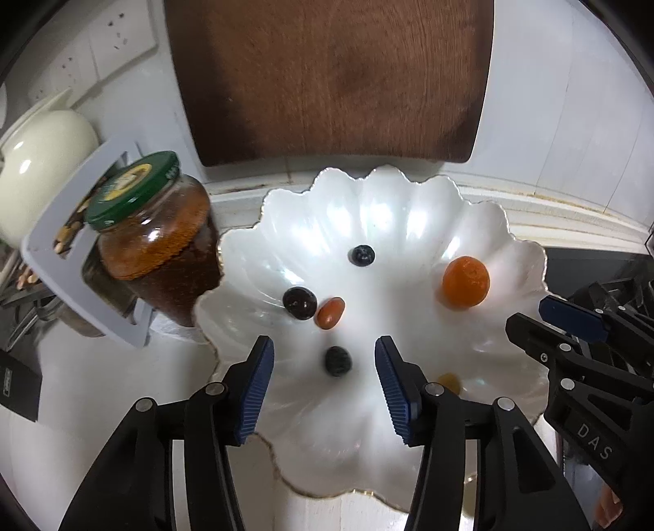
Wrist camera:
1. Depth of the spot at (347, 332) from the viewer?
8.0 in
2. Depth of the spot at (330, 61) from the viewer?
5.5 in
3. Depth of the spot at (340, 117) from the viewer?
7.1 in
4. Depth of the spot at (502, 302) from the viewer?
7.5 in
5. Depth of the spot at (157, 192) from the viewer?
5.0 in
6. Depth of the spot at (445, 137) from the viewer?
7.2 in
